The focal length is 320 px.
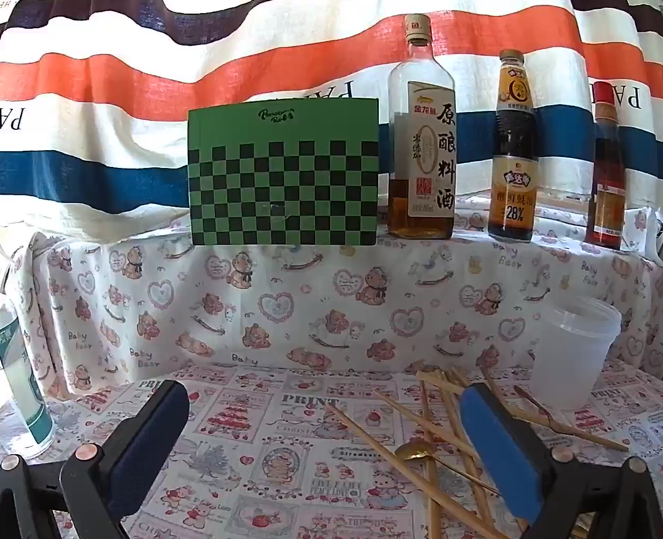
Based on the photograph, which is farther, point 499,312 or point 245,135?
point 499,312

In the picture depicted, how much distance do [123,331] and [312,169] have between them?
11.40 inches

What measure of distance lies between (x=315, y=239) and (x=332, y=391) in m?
0.15

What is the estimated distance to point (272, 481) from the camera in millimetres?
189

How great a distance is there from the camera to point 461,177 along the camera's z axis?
370 millimetres

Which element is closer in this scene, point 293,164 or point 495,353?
point 293,164

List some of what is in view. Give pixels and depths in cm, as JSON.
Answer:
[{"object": "printed tablecloth", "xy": [271, 464], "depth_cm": 20.4}, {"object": "gold spoon", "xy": [415, 451], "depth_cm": 21.1}]

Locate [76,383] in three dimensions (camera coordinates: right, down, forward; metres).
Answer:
(-0.357, 0.154, 0.323)

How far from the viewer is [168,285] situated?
31.4 cm

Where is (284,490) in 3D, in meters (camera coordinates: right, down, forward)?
(-0.031, 0.151, 0.180)

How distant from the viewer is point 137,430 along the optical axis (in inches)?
2.68

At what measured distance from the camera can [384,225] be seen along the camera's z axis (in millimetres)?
354

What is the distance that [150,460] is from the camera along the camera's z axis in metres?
0.07

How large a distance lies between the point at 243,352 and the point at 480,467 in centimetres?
26.3

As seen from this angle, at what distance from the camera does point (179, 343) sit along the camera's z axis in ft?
1.10

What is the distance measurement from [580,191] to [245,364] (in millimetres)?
443

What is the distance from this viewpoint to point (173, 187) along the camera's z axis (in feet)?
1.10

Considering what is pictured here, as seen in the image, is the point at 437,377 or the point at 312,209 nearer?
the point at 312,209
